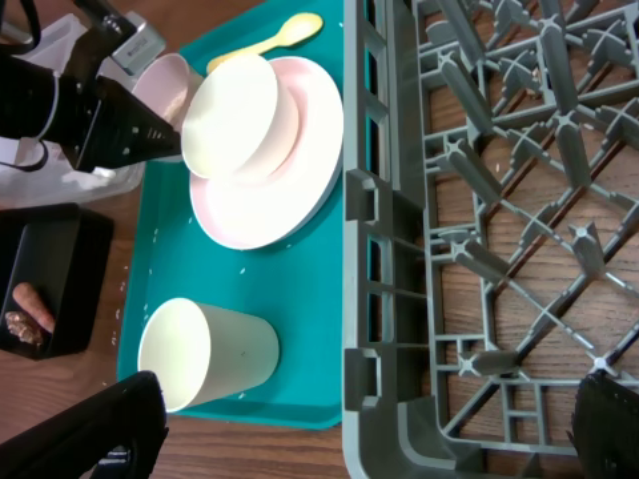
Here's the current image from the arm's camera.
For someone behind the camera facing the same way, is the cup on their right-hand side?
No
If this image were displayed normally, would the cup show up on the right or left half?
Left
